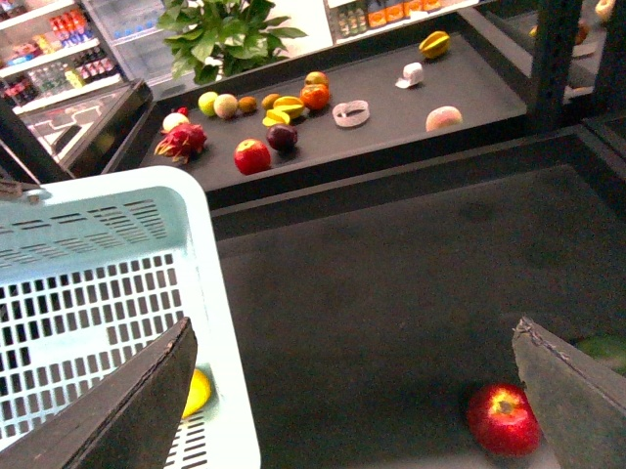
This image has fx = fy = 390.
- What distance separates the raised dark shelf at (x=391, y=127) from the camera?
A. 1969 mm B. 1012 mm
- B
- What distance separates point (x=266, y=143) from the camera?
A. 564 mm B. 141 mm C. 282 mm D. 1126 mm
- D
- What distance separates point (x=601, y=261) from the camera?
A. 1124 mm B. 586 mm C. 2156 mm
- B
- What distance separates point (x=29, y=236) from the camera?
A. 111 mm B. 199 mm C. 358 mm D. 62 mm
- C
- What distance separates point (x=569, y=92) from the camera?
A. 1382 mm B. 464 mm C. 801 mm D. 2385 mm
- C
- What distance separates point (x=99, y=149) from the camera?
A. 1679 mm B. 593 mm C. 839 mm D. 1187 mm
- D
